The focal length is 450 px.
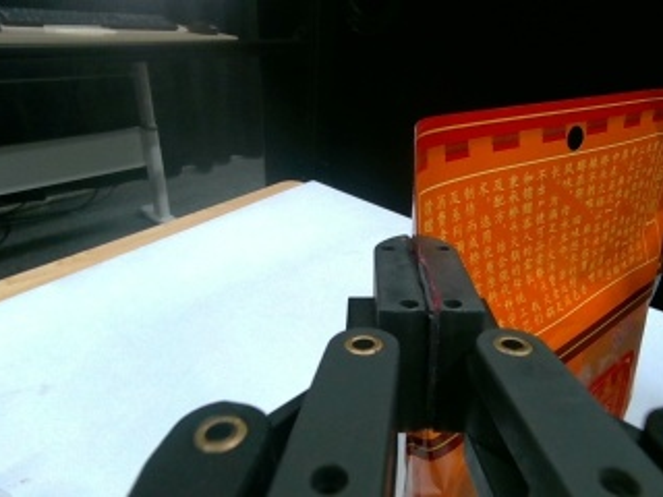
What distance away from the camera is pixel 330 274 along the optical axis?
460 mm

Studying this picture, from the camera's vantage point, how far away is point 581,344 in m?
0.185

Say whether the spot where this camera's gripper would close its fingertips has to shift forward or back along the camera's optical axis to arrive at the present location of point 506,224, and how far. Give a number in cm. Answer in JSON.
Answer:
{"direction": "forward", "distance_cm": 3.4}

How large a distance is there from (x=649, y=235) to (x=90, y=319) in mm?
397

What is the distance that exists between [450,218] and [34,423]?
30.7 centimetres

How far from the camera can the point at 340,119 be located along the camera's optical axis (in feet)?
4.630

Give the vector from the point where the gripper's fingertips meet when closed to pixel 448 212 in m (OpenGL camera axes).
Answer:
(0.015, 0.017, -0.016)

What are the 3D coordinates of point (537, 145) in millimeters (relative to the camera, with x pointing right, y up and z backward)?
(64, 32, -135)

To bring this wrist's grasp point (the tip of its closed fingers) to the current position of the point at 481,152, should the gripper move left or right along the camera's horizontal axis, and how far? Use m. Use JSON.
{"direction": "right", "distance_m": 0.023}

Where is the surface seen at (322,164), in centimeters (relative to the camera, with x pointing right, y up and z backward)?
(-2.8, 28.1, -151.1)

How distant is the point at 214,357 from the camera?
0.356 meters

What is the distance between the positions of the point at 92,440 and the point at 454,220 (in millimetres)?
278

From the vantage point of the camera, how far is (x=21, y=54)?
99.4cm

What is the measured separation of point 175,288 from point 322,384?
1.280 ft

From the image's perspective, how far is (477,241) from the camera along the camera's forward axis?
14.1 centimetres

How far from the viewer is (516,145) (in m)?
0.130

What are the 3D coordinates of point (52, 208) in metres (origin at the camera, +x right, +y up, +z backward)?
(-1.098, 0.160, -1.850)

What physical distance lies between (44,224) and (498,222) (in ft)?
6.428

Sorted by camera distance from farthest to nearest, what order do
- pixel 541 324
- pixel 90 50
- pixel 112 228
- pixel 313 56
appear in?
pixel 112 228, pixel 313 56, pixel 90 50, pixel 541 324

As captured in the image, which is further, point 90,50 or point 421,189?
point 90,50

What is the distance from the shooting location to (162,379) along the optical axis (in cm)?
33.4

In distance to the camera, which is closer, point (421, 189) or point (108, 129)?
point (421, 189)

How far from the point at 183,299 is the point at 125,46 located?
0.999m

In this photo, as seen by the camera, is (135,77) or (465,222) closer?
(465,222)

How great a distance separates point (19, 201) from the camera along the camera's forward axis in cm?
170.9

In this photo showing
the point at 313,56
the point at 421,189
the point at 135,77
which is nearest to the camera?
the point at 421,189

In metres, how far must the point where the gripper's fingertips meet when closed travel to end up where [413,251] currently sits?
0.006
